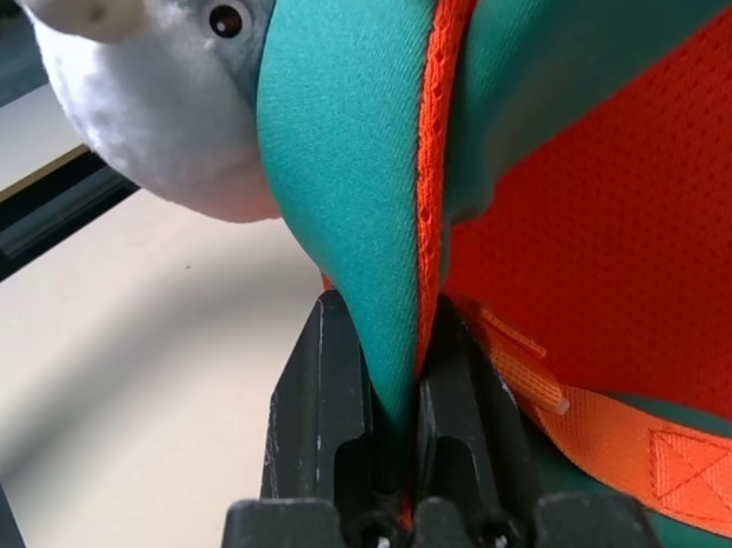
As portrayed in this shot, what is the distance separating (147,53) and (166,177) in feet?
0.085

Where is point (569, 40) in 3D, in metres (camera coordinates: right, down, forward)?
(0.031, -0.035, 0.084)

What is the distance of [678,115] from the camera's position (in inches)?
5.53

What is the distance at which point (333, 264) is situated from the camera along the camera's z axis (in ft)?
0.317

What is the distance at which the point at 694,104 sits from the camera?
0.139 m

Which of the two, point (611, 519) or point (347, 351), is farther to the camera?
point (347, 351)

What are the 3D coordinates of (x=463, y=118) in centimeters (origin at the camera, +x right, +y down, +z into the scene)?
(1.5, -2.4, 8.4)

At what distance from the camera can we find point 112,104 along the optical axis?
0.348 ft

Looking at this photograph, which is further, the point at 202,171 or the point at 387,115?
the point at 202,171

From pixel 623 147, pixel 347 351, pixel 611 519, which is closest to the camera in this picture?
pixel 611 519

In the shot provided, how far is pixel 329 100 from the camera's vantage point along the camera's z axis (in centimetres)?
8.8

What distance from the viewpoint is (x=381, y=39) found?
0.271 ft

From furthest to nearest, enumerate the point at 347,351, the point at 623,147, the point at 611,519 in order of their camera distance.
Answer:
the point at 623,147, the point at 347,351, the point at 611,519

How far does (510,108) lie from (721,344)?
118 mm

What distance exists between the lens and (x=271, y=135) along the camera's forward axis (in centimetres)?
9.7

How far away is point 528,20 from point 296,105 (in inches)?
1.52

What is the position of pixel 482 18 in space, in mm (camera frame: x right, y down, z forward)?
(17, -37, 79)

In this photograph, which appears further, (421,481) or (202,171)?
(202,171)

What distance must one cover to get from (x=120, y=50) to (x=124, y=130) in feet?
0.052

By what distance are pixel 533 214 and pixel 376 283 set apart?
0.079 metres

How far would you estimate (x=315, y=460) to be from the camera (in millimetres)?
76

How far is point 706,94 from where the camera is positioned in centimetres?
13.8
